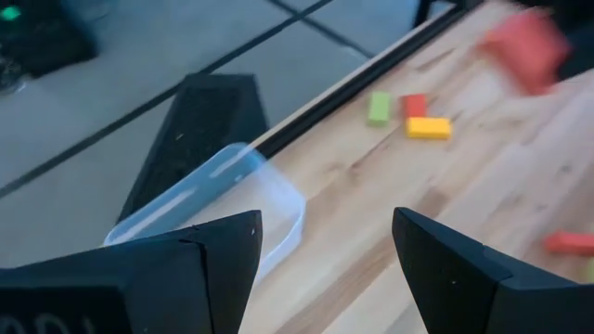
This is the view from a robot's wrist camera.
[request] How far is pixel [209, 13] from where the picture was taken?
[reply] about 232.9 cm
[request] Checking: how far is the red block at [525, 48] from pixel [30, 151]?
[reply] about 230.6 cm
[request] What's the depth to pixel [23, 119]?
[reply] about 189.0 cm
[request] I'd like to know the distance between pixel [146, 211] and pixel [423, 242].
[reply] about 34.2 cm
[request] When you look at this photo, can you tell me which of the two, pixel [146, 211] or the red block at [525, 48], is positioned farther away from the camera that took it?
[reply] pixel [146, 211]
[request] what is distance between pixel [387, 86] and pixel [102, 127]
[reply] about 183.9 cm
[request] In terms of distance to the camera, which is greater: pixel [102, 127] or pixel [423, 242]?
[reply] pixel [102, 127]
